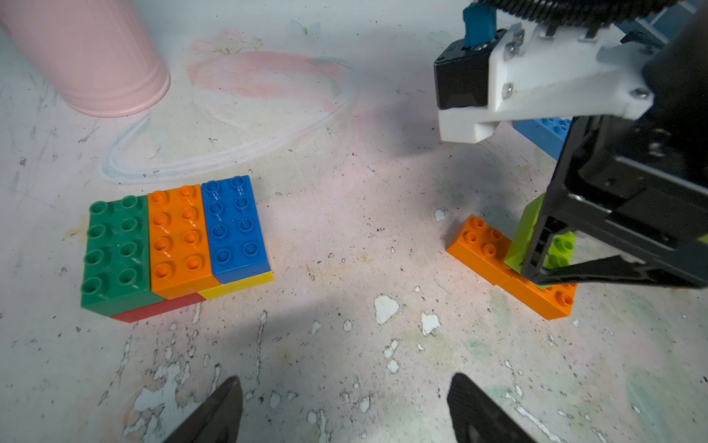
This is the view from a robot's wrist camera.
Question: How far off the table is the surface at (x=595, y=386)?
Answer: It's 0.0cm up.

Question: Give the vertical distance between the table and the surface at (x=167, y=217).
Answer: Its height is 4.1cm.

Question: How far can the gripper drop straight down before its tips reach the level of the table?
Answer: I'd estimate 8.0cm.

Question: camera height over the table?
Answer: It's 18.7cm up.

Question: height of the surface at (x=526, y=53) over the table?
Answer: Its height is 12.8cm.

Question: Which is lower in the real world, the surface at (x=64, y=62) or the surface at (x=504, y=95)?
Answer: It's the surface at (x=64, y=62).

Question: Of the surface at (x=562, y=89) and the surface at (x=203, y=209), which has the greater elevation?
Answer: The surface at (x=562, y=89) is higher.

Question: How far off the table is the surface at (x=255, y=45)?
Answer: Its height is 0.0cm.

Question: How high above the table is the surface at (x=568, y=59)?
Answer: Its height is 13.4cm.

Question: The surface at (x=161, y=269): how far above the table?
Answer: It's 4.0cm up.

